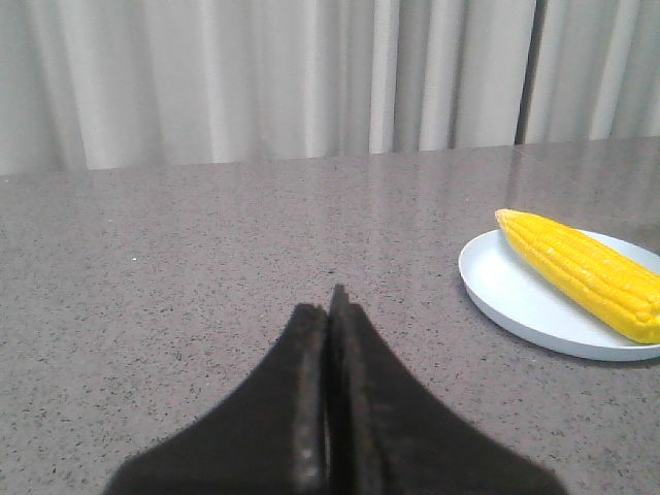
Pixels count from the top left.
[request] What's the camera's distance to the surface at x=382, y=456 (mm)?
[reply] 63 mm, roughly.
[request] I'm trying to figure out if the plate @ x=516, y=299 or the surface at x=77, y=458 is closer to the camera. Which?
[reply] The surface at x=77, y=458 is in front.
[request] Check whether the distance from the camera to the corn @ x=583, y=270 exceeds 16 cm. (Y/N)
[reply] Y.
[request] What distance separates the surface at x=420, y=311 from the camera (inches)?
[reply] The camera is 16.0 in from the surface at x=420, y=311.
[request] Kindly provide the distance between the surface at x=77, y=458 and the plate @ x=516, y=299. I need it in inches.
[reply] Roughly 12.9 in in a straight line.
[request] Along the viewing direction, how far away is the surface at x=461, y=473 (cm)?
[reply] The camera is 5.9 cm from the surface at x=461, y=473.
